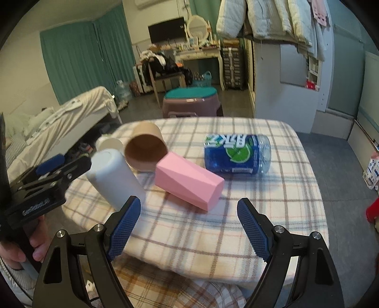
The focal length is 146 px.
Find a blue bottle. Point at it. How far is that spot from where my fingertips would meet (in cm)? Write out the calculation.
Where the fingertips would meet: pixel (190, 199), depth ~ 12.9 cm
Blue bottle: pixel (236, 154), depth ~ 21.8 cm
Ahead = object depth - fingertip depth = 21.8 - 12.9 = 8.9 cm
Right of the fingertips ~ 7.2 cm
Down from the fingertips ~ -4.4 cm
Straight-line distance = sqrt(ahead**2 + right**2 + down**2) = sqrt(8.9**2 + 7.2**2 + (-4.4)**2) = 12.3 cm
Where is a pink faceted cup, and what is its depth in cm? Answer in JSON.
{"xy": [189, 182], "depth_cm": 19.9}
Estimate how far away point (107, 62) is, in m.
2.63
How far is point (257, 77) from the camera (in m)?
0.92
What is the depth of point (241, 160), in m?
0.22
